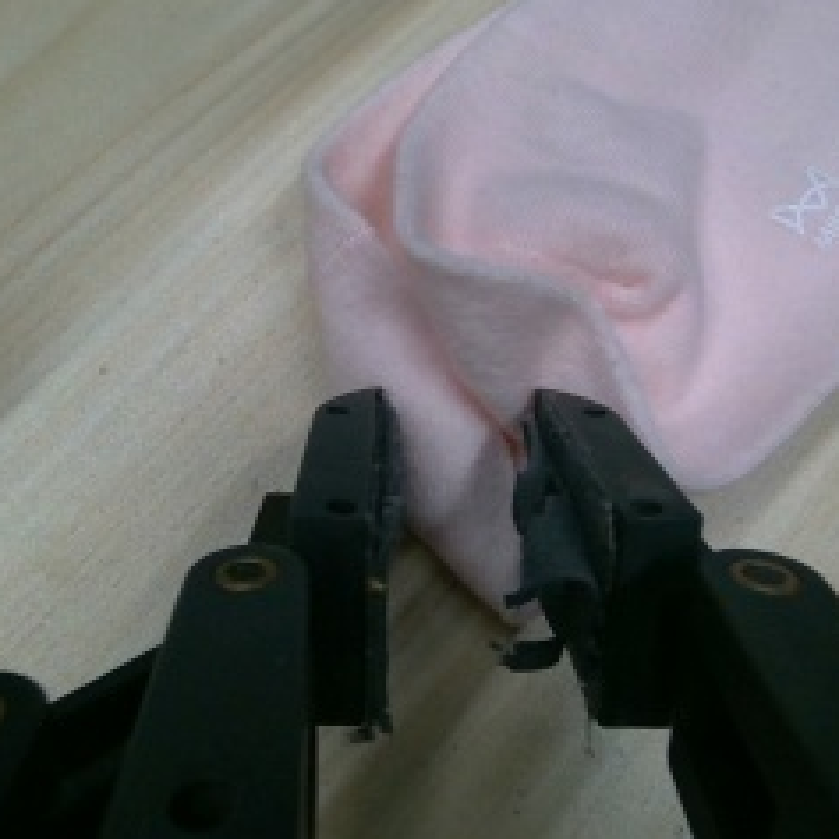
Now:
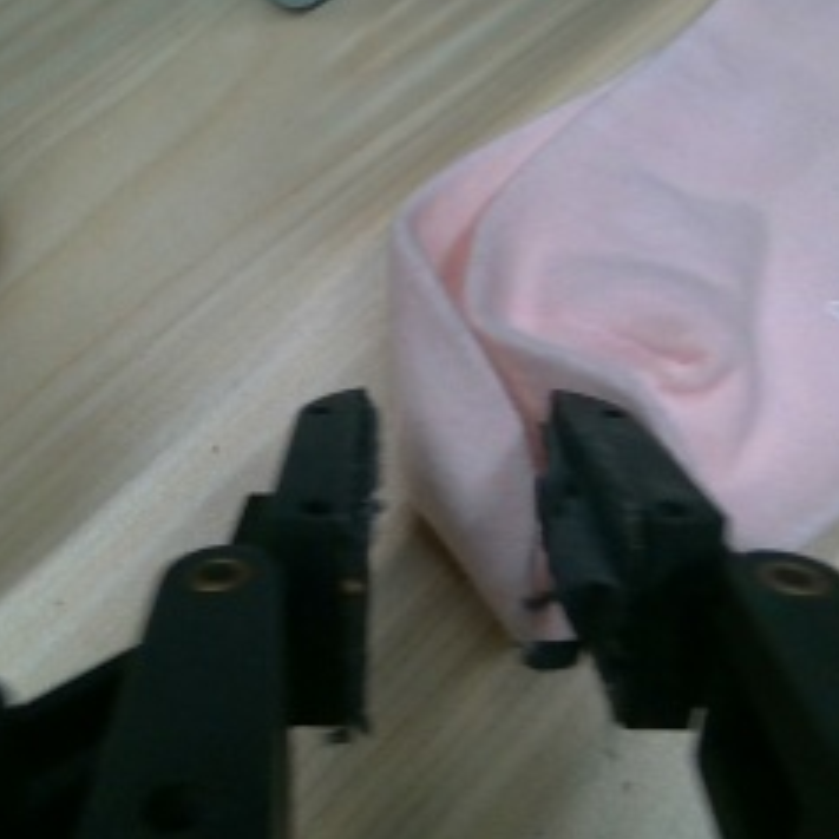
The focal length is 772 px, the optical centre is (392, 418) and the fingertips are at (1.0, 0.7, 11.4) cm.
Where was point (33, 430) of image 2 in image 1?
out of view
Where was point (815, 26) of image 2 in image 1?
out of view
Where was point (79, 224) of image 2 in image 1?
out of view
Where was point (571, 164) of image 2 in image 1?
[495, 74]
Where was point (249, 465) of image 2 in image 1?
[140, 384]
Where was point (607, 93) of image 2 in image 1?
out of view
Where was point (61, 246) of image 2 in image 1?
out of view
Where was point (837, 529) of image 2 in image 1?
[786, 449]
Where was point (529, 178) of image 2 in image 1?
[450, 91]
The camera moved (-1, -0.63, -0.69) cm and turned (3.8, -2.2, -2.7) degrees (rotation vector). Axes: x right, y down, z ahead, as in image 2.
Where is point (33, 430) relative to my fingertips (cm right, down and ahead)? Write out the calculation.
In image 1: out of view, so can't triangulate
Estimated depth ≈ 12.7 cm
Right of the camera = (x - centre x) * depth / focal length = (33 - 392) * 12.7 / 772 = -5.9 cm
Down from the camera = (y - centre y) * depth / focal length = (430 - 418) * 12.7 / 772 = 0.2 cm
Offset = (right, down, depth) - fingertips = (-5.9, 0.2, 12.7) - (1.0, 0.7, 11.4) = (-6.9, -0.5, 1.3) cm
If I closed now, would that point be between the fingertips? no
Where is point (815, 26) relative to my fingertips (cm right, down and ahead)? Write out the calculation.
In image 1: out of view, so can't triangulate
Estimated depth ≈ 14.8 cm
Right of the camera = (x - centre x) * depth / focal length = (815 - 392) * 14.8 / 772 = 8.1 cm
Down from the camera = (y - centre y) * depth / focal length = (26 - 418) * 14.8 / 772 = -7.5 cm
Offset = (right, down, depth) - fingertips = (8.1, -7.5, 14.8) - (1.0, 0.7, 11.4) = (7.1, -8.2, 3.4) cm
If I closed now, would that point be between the fingertips? no
